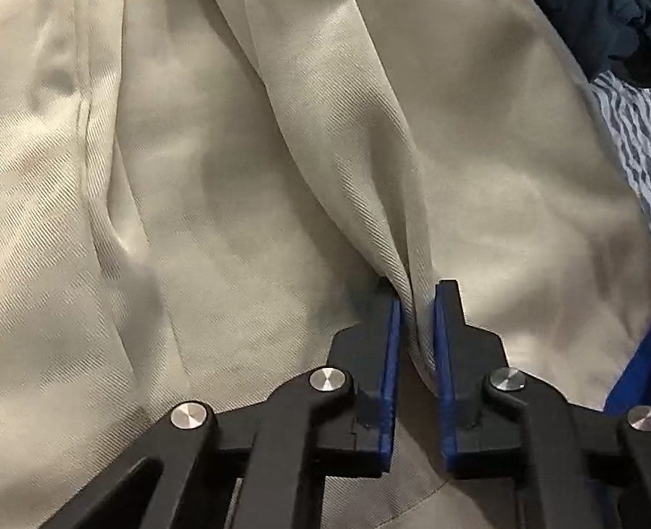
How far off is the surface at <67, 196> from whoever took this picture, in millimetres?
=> ~90mm
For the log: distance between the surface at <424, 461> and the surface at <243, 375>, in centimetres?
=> ~6.4cm
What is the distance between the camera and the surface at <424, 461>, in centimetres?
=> ~13.3cm
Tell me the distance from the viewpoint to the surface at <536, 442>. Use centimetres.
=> ~6.5cm
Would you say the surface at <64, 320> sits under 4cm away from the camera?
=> no
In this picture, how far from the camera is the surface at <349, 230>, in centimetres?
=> ~12.3cm
